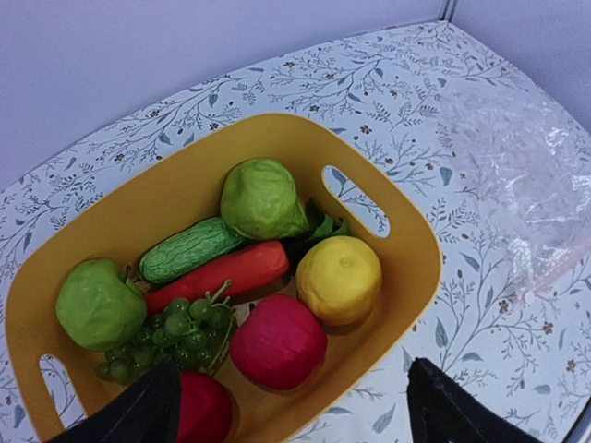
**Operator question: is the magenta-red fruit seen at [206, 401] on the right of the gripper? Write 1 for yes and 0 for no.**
0

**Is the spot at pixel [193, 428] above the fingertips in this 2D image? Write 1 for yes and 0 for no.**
0

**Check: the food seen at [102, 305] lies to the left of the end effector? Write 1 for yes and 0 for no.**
1

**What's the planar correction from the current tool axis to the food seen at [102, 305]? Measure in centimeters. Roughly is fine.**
left: 14 and down: 6

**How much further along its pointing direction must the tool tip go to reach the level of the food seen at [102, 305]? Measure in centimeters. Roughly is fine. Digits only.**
9

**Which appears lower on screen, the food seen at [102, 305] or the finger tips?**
the finger tips

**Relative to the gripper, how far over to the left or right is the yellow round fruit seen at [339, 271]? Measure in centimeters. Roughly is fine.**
right: 3

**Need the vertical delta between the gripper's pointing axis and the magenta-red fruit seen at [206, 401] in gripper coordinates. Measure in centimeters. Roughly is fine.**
down: 11

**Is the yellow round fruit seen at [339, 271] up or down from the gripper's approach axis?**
down

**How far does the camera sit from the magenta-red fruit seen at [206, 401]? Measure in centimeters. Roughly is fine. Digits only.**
19

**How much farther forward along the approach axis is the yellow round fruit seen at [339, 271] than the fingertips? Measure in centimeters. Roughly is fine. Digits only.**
13

